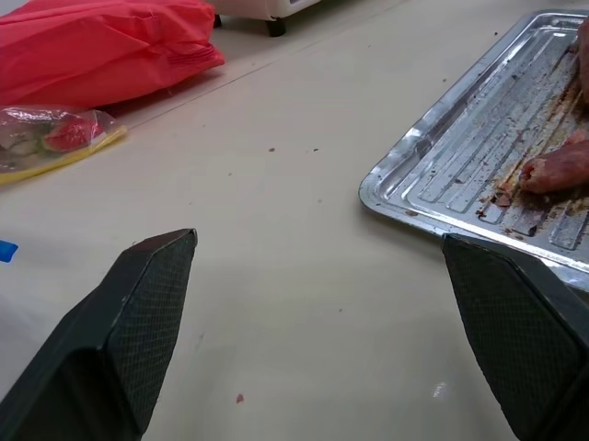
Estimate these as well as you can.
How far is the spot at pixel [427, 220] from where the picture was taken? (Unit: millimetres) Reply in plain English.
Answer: The distance from the camera to the spot at pixel [427, 220] is 140 millimetres.
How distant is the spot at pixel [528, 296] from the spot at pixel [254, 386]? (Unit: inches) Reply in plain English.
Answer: From the spot at pixel [254, 386] to the spot at pixel [528, 296] it is 3.1 inches.
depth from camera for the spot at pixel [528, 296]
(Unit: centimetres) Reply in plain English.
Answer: Looking through the camera, the spot at pixel [528, 296] is about 6.5 centimetres away.
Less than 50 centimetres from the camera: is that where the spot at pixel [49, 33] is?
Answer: yep
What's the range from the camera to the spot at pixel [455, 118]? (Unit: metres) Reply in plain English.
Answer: The depth of the spot at pixel [455, 118] is 0.190 metres.
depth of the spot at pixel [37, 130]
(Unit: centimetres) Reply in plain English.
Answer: The estimated depth of the spot at pixel [37, 130] from the camera is 23.8 centimetres.
